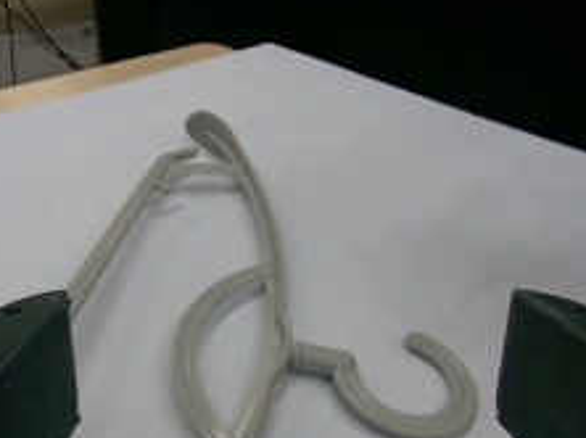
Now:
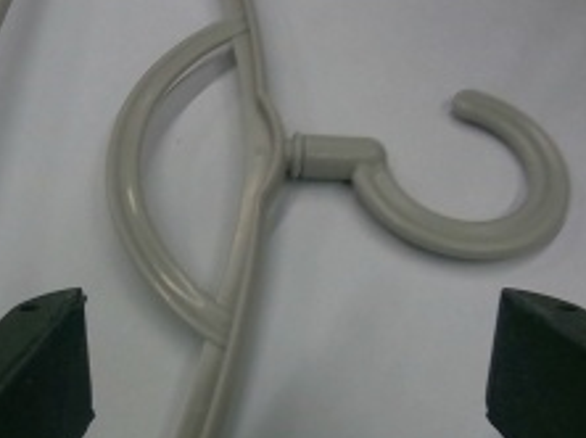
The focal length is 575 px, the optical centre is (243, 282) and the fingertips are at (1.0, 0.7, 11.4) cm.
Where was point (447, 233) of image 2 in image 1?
[393, 420]
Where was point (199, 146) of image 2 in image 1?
[234, 340]
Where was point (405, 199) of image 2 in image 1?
[366, 394]
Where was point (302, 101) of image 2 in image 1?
[306, 324]
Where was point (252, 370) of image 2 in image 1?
out of view
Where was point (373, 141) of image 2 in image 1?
[349, 354]
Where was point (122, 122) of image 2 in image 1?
[188, 316]
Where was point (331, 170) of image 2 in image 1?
[319, 368]
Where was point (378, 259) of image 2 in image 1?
[345, 432]
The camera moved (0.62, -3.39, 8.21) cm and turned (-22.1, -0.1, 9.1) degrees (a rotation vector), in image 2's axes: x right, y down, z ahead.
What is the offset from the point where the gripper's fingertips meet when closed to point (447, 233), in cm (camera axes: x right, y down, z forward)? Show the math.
In image 1: (393, 420)
Lens distortion: small
Corrected for the turn = (393, 420) rotated by (22.1, 0.1, -9.1) degrees = (395, 171)
Parallax in y = 171 - 233 = -62 px
Pixels from centre = 171 - 282 = -111 px
Depth = (focal length · move down - pixels from centre · move ahead) / parallax = (575 · (-3.39) - (-111) · 8.21) / (-62) = (-1949.25 - (-911.31)) / (-62) = -1037.94 / (-62) = 16.7 cm
Right of the camera = (x - centre x) · depth / focal length = (447 - 243) · 16.7 / 575 = 5.9 cm
Down from the camera = (y - centre y) · depth / focal length = (233 - 282) · 16.7 / 575 = -1.4 cm
Offset = (right, down, depth) - fingertips = (5.9, -1.4, 16.7) - (1.0, 0.7, 11.4) = (4.9, -2.1, 5.3) cm
Would closing now pinch that exact spot? no
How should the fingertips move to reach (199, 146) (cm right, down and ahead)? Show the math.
In image 1: (234, 340)
Lens distortion: small
Corrected for the turn = (234, 340) rotated by (22.1, 0.1, -9.1) degrees = (226, 115)
Parallax in y = 115 - 146 = -31 px
Pixels from centre = 115 - 282 = -167 px
Depth = (focal length · move down - pixels from centre · move ahead) / parallax = (575 · (-3.39) - (-167) · 8.21) / (-31) = (-1949.25 - (-1371.07)) / (-31) = -578.18 / (-31) = 18.7 cm
Right of the camera = (x - centre x) · depth / focal length = (199 - 243) · 18.7 / 575 = -1.4 cm
Down from the camera = (y - centre y) · depth / focal length = (146 - 282) · 18.7 / 575 = -4.4 cm
Offset = (right, down, depth) - fingertips = (-1.4, -4.4, 18.7) - (1.0, 0.7, 11.4) = (-2.4, -5.1, 7.3) cm
Would closing now pinch that exact spot? no
